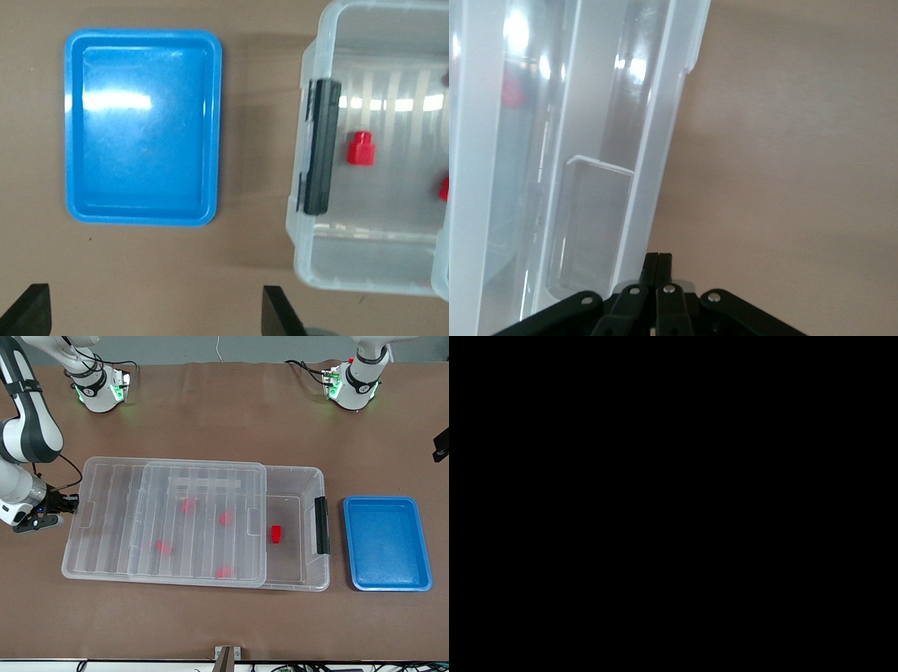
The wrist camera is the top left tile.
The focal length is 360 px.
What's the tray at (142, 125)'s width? Around 10.4 in.
